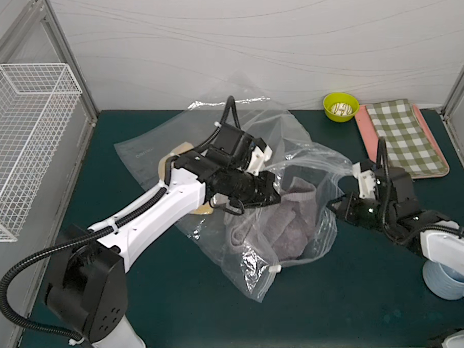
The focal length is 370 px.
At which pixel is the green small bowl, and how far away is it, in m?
(339, 107), 1.213 m
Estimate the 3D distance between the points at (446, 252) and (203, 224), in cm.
57.0
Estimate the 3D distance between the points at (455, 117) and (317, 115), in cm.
47.6
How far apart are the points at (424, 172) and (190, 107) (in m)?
0.748
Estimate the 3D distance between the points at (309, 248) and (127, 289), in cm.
50.3
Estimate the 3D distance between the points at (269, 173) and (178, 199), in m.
0.236
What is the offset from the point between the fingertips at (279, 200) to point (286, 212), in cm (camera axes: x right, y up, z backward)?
1.8, -3.3, -3.1
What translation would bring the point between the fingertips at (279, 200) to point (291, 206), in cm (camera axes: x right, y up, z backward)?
3.0, -1.9, -4.0
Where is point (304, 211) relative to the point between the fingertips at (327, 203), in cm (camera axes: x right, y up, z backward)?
-5.7, -1.7, 0.6
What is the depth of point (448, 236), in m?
0.594
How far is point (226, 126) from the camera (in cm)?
67.9
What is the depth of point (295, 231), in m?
0.872
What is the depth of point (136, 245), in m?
0.480
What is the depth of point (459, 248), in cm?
56.5
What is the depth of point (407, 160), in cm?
110.8
